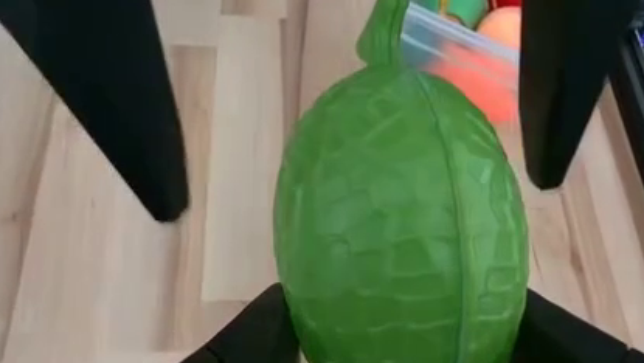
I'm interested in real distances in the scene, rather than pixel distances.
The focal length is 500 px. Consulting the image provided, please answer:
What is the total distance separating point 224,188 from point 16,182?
11.4 centimetres

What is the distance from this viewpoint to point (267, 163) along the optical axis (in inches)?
12.51

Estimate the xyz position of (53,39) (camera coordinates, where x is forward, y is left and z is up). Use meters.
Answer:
(0.085, 0.042, 0.022)

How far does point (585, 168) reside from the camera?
33.8 centimetres

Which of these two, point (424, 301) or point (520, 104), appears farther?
point (520, 104)

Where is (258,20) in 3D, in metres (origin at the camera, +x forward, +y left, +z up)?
(0.371, 0.044, 0.113)

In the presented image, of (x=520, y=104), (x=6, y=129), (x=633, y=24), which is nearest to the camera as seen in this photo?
(x=520, y=104)

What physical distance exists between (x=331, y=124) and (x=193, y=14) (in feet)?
1.03

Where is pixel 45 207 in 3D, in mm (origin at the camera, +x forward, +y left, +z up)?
(293, 153, -15)

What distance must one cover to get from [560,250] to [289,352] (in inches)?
10.82

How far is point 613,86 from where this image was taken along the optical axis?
373 millimetres

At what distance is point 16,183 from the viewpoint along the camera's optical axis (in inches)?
11.71

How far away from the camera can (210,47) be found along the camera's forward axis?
1.167 feet

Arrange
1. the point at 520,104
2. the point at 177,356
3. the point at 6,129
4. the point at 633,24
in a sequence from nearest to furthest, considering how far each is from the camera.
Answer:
the point at 520,104 → the point at 177,356 → the point at 6,129 → the point at 633,24

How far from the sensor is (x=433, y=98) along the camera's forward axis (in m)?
0.08

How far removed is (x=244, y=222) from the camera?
11.73 inches

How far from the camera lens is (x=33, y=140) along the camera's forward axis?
0.31 m

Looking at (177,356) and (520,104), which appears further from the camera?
(177,356)

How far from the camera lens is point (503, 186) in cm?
8.1

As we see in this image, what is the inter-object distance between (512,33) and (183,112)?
21.8cm

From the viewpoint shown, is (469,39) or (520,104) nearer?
(520,104)

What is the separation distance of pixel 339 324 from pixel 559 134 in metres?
0.05
